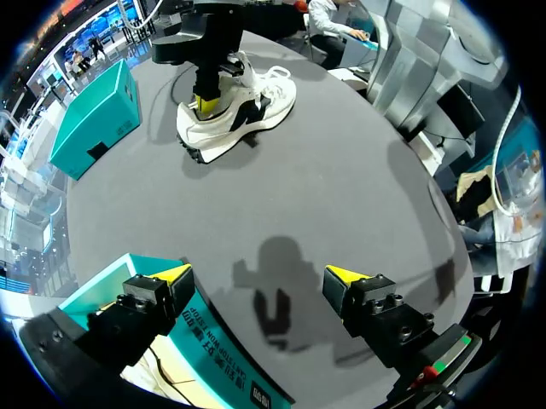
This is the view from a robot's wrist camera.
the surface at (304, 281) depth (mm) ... 272
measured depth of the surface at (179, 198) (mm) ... 314
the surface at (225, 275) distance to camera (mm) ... 273
